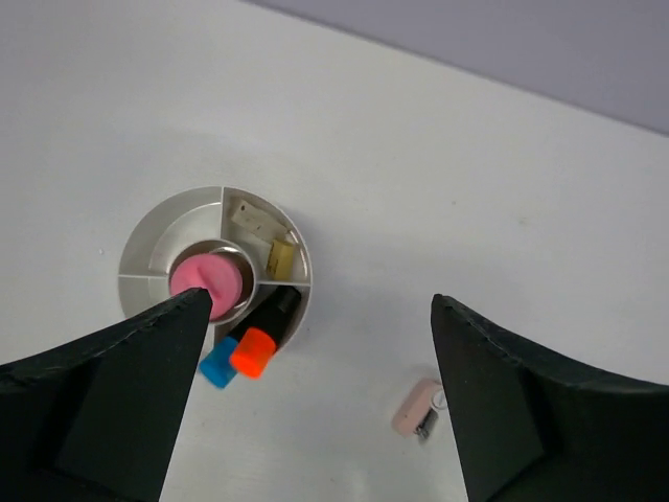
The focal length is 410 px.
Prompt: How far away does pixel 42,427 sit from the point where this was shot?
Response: I'd say 0.067 m.

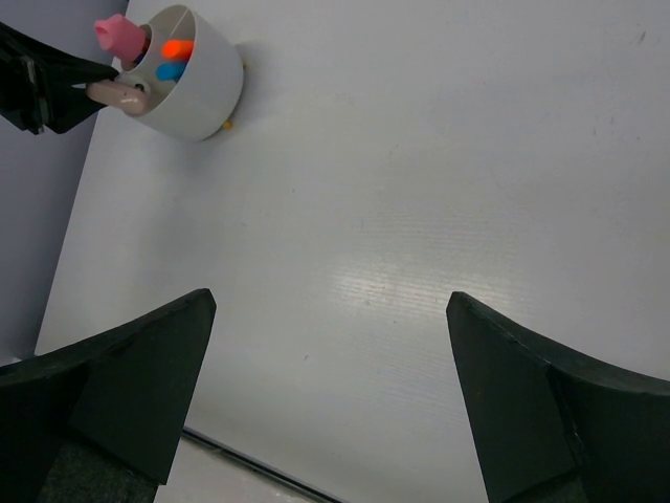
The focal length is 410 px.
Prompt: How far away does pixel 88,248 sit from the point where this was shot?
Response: I'd say 0.658 m.

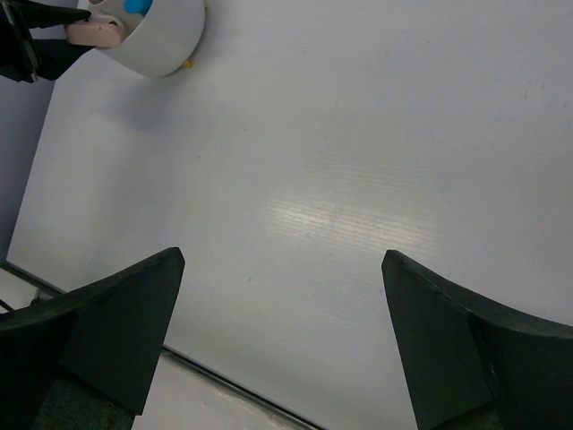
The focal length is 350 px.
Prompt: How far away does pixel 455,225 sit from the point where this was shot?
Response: I'd say 0.299 m.

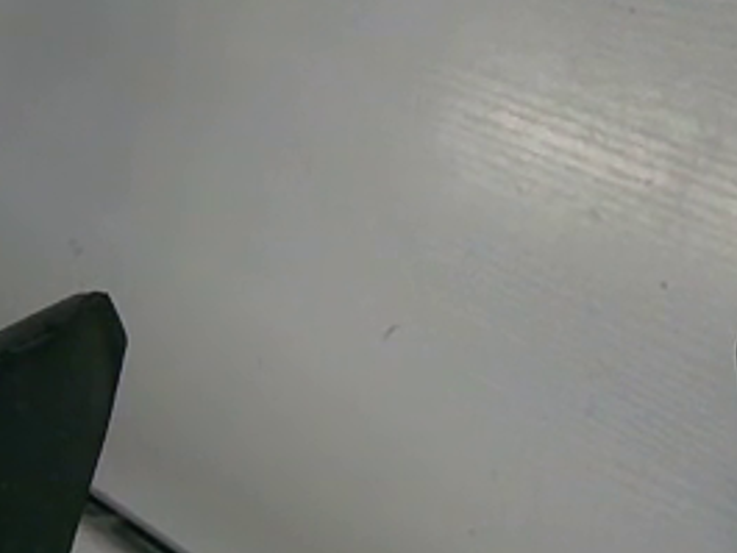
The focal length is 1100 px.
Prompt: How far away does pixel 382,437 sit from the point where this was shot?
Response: I'd say 0.381 m.

